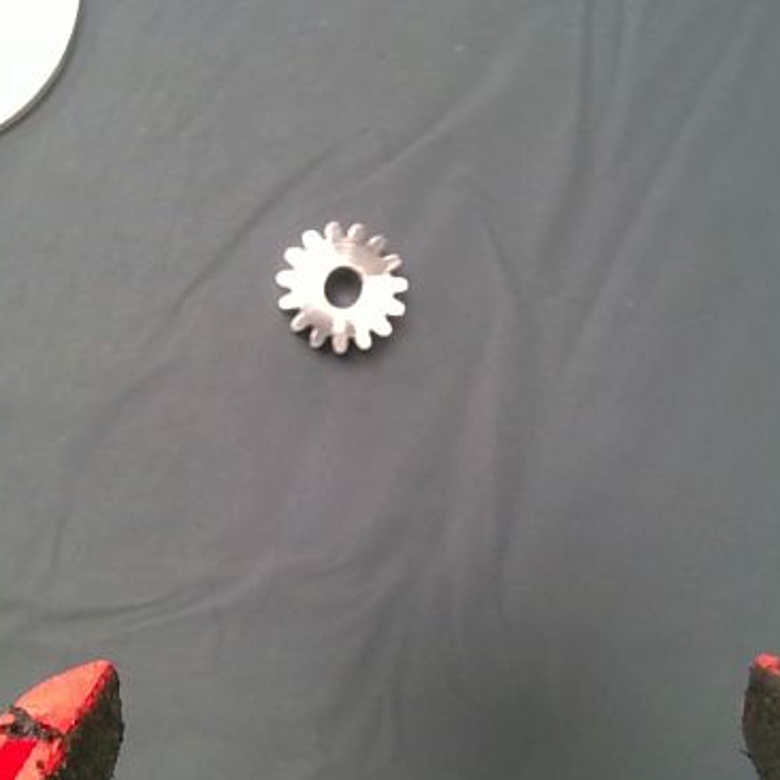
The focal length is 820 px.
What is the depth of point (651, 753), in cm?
38.6
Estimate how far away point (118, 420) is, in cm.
34.5
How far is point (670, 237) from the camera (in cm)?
35.7
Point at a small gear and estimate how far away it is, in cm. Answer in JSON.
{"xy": [344, 286], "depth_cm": 33.0}
